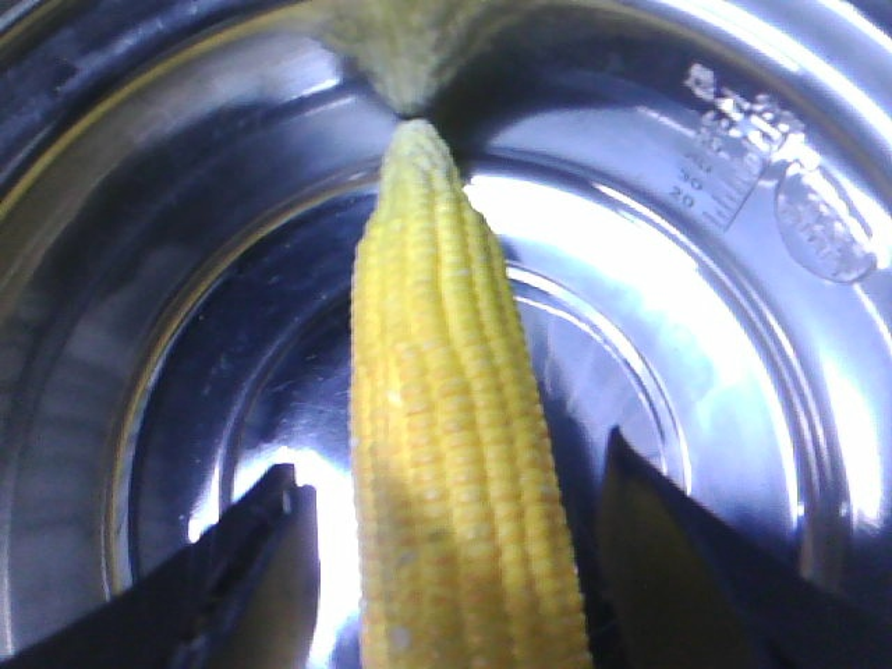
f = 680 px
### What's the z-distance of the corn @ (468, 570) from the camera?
approximately 10.1 cm

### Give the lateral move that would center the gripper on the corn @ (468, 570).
right by 0.1 cm

